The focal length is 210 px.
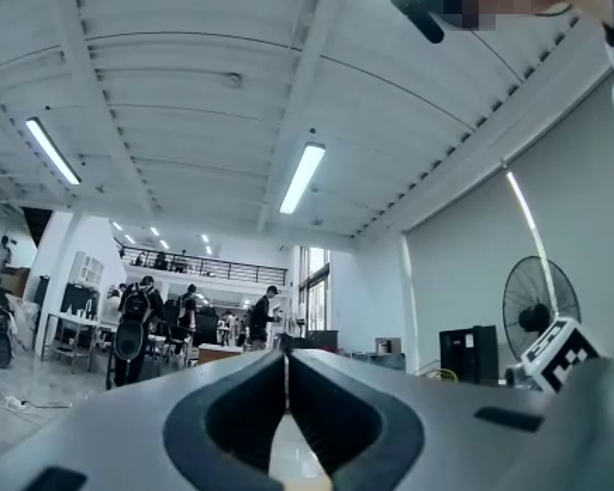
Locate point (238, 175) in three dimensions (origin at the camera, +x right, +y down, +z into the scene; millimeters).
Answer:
(-864, -909, 2531)

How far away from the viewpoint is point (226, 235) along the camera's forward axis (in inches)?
138.55

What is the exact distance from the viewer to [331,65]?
136.2 centimetres

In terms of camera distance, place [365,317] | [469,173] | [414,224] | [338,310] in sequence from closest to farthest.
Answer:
[469,173] < [414,224] < [365,317] < [338,310]

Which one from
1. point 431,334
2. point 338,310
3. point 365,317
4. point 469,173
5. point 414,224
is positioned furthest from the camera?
point 338,310

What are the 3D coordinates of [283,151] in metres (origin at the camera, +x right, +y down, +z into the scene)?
(-0.229, -0.988, 2.080)

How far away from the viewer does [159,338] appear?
248.3cm

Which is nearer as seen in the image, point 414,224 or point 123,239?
point 414,224

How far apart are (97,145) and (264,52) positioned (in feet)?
7.707

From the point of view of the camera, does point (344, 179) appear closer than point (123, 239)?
Yes

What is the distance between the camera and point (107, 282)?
4279 mm

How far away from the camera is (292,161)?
7.715 ft

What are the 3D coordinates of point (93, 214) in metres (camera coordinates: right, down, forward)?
(-3.879, -0.562, 2.733)

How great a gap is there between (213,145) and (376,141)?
1774 mm

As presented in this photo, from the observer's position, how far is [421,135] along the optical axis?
6.456 feet

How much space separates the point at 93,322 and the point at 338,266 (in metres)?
4.796

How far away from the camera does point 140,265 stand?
207.06 inches

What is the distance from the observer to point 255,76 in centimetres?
141.2

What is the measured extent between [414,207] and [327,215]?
53.45 inches

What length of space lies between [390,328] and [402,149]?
246.2 centimetres

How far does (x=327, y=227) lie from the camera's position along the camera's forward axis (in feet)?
12.724

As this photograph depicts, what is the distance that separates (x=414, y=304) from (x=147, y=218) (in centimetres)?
450.8

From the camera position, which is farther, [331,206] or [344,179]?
[331,206]
